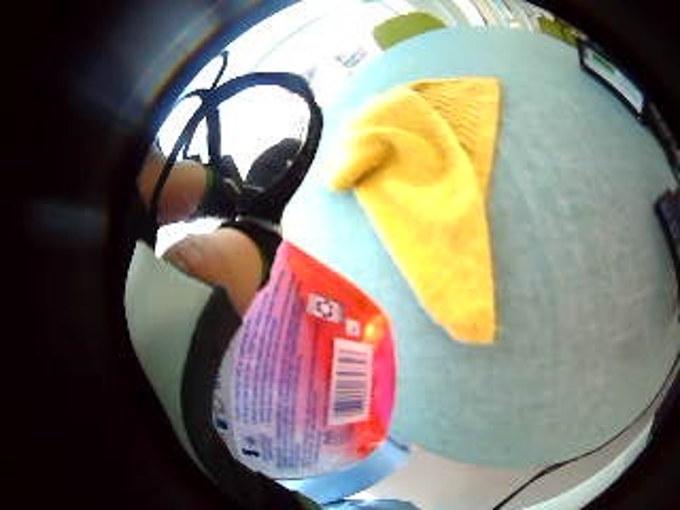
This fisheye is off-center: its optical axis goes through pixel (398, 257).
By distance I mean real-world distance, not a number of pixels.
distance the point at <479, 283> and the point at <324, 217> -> 21.8 cm
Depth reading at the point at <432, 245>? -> 12.4 cm
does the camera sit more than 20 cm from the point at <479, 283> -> no
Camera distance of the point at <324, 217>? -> 23.3 cm
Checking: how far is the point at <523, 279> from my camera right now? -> 10.0 cm
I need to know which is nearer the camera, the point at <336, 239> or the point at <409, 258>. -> the point at <409, 258>
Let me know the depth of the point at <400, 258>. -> 14.1 cm
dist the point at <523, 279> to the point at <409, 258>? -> 8.7 cm
